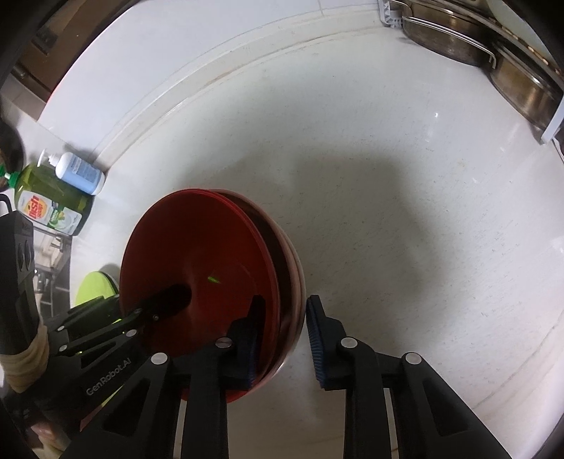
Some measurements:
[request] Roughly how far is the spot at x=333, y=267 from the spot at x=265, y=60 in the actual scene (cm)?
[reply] 37.8
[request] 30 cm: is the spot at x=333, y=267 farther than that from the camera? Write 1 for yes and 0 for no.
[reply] 0
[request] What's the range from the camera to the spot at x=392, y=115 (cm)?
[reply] 18.6
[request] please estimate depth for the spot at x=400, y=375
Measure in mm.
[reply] 61
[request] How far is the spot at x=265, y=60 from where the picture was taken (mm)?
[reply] 290
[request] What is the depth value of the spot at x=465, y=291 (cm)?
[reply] 12.3
